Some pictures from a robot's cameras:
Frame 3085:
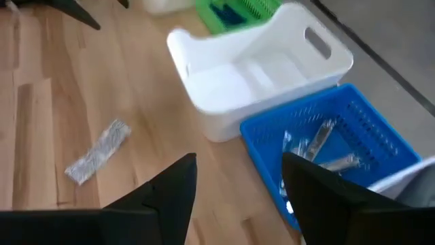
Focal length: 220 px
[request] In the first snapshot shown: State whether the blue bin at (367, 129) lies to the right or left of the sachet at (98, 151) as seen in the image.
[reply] right
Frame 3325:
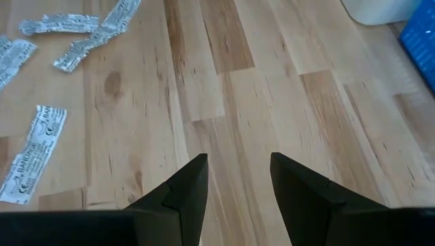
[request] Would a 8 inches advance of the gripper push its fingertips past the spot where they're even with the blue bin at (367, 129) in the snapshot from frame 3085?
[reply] yes
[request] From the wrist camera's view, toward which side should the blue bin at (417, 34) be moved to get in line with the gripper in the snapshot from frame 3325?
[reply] left
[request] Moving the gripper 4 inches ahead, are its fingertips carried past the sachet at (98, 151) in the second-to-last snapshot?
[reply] no
